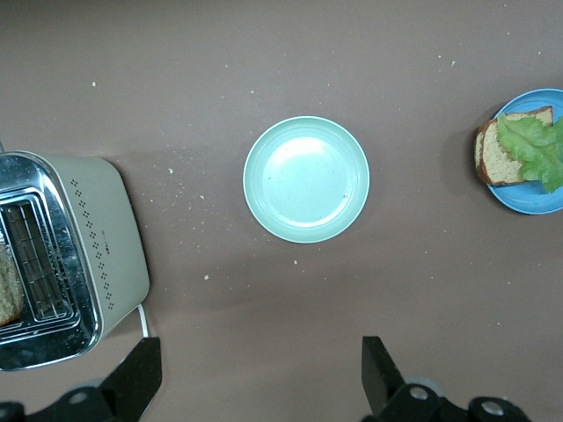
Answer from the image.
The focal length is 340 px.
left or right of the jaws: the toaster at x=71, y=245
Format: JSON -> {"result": "left"}
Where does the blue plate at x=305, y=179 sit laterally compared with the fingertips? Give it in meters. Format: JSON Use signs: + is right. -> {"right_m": 0.044}
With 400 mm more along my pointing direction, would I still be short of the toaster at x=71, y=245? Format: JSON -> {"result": false}
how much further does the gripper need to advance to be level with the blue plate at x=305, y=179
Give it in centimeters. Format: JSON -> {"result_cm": 40.1}
